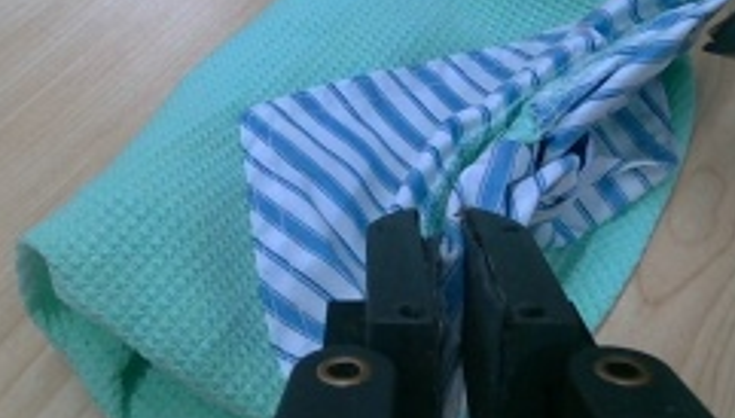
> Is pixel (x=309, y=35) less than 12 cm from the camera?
No.
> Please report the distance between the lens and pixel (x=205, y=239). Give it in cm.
The depth is 13.8 cm.
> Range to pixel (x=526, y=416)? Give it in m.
That's 0.076 m.
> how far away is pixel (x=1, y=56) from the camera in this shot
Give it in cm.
I'd estimate 21.3 cm.
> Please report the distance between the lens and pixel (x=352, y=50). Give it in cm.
Its depth is about 17.9 cm.
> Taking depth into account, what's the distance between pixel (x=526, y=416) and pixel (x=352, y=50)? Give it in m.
Around 0.125 m, point to point.
